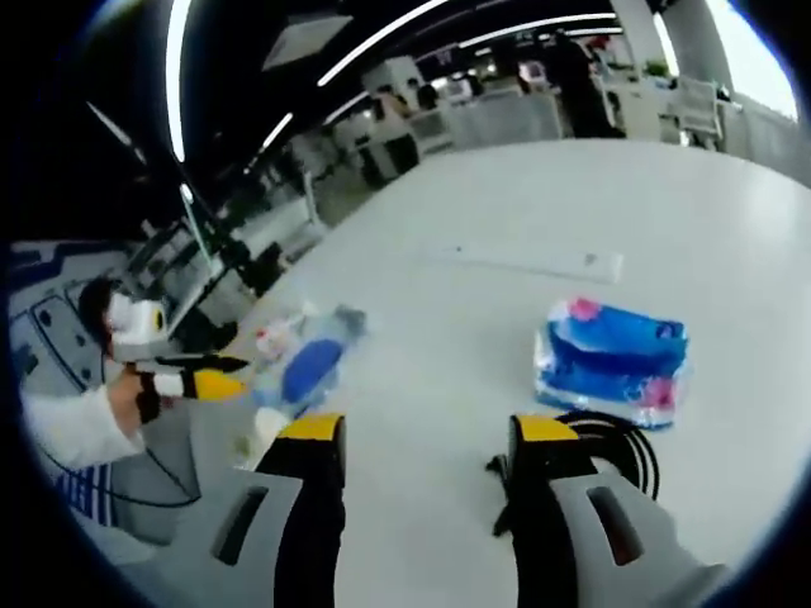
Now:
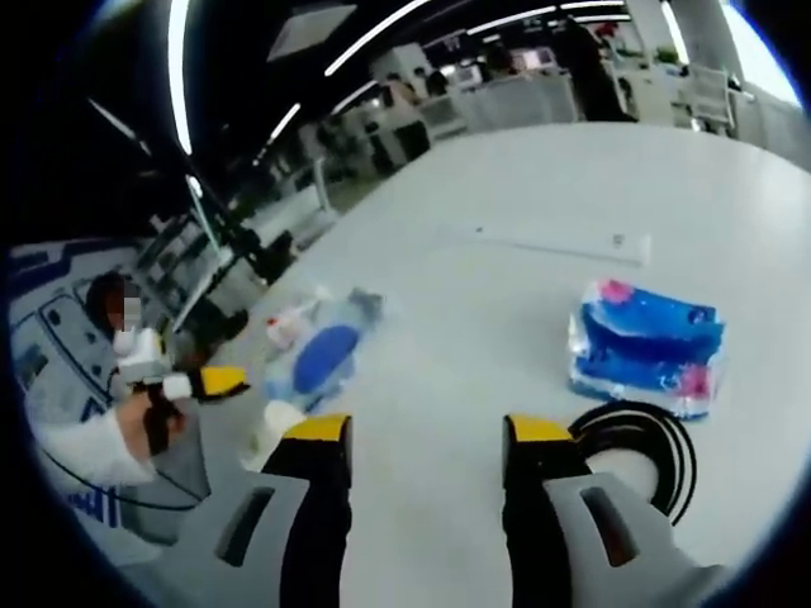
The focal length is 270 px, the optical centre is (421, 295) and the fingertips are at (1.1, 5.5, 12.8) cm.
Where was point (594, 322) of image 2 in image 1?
[559, 339]
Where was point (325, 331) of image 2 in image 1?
[311, 344]
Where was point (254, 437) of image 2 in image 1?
[245, 441]
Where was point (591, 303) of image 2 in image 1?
[557, 321]
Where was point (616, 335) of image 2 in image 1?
[579, 350]
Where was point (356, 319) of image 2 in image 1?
[341, 334]
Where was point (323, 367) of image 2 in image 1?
[310, 378]
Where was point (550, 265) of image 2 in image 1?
[522, 284]
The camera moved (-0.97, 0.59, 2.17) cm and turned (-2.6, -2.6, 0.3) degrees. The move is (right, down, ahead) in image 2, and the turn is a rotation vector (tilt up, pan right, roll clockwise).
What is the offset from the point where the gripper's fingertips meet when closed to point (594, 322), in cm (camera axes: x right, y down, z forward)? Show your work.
Match in image 1: (559, 339)
Lens distortion: too large to triangulate
Depth by eye: about 17.6 cm
Right of the camera: about 13.4 cm
Down from the camera: about 2.1 cm
Offset = (right, down, depth) - fingertips = (13.4, 2.1, 17.6) - (1.1, 5.5, 12.8) = (12.3, -3.4, 4.8) cm
Between the fingers? no
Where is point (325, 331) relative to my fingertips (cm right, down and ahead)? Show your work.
Match in image 1: (311, 344)
Lens distortion: small
Without the rotation = (311, 344) rotated by (2.6, 2.6, -0.3) degrees = (326, 331)
Disparity in x = 326 - 325 = 1 px, too small to triangulate
Depth by eye: about 35.5 cm
Right of the camera: about -13.4 cm
Down from the camera: about 5.0 cm
Offset = (right, down, depth) - fingertips = (-13.4, 5.0, 35.5) - (1.1, 5.5, 12.8) = (-14.5, -0.5, 22.7) cm
Between the fingers? no
